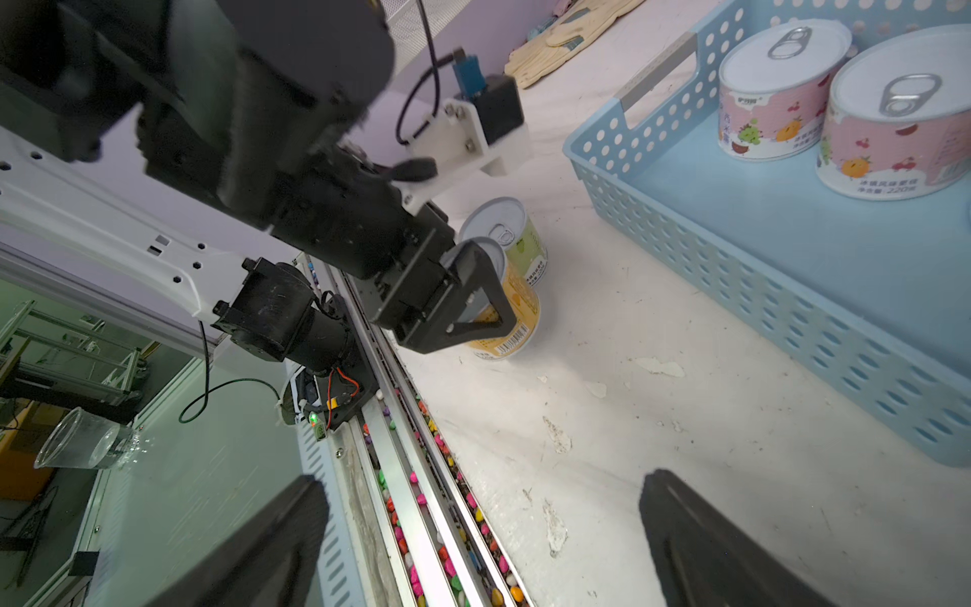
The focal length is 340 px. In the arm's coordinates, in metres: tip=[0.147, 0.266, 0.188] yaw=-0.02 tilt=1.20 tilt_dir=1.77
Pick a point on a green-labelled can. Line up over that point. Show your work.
Green-labelled can: pixel (504, 221)
Spot straight below the gripper: (614, 546)
Offset right in the picture ≈ -0.035 m
Offset up in the picture ≈ 0.238 m
Picture right, in the arm's axes = (cos(yaw), sin(yaw)) = (cos(-0.02), sin(-0.02)) = (1.000, -0.020)
Picture up, in the arm's axes = (-sin(yaw), cos(yaw)) = (0.020, 1.000)
Move = offset right × picture right + offset up × picture up = -0.035 × (1.000, -0.020) + 0.238 × (0.020, 1.000) = (-0.030, 0.239) m
Target = tip + move = (0.147, 0.266) + (-0.030, 0.239) = (0.117, 0.505) m
Length of the move = √((-0.030)² + 0.239²) = 0.241 m
Lined up to begin with (within 0.02 m)? 0.241 ≥ 0.02, so no
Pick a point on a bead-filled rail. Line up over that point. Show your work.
Bead-filled rail: pixel (421, 474)
Spot straight below the gripper: (614, 546)
Offset right in the picture ≈ -0.157 m
Offset up in the picture ≈ 0.055 m
Picture right, in the arm's axes = (cos(yaw), sin(yaw)) = (cos(-0.02), sin(-0.02)) = (1.000, -0.020)
Picture up, in the arm's axes = (-sin(yaw), cos(yaw)) = (0.020, 1.000)
Move = offset right × picture right + offset up × picture up = -0.157 × (1.000, -0.020) + 0.055 × (0.020, 1.000) = (-0.156, 0.058) m
Target = tip + move = (0.147, 0.266) + (-0.156, 0.058) = (-0.009, 0.324) m
Length of the move = √((-0.156)² + 0.058²) = 0.166 m
Lined up to begin with (within 0.02 m)? 0.166 ≥ 0.02, so no
